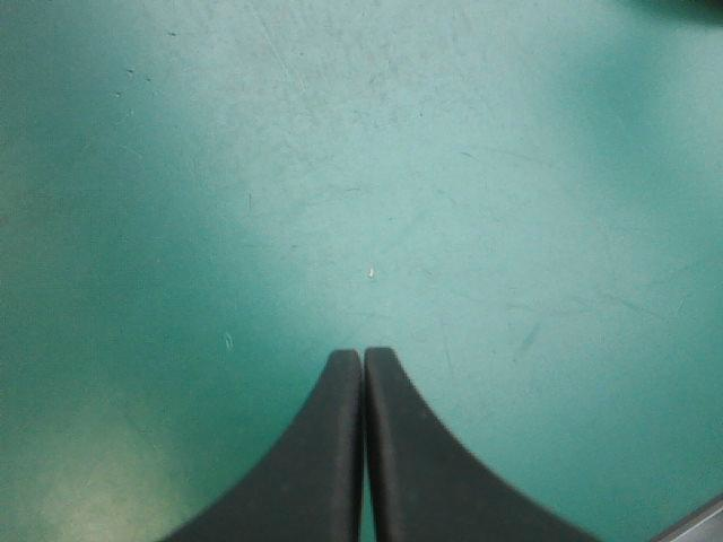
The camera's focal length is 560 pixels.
The distance between the lens and point column 181, row 424 is 256 mm.
The distance between the lens and point column 627, row 98 is 297 mm.
The distance between the lens and point column 327, row 217 is 279 mm.
The distance between the lens and point column 133, row 260 is 270 mm.
The distance between the lens and point column 588, row 58 is 301 mm.
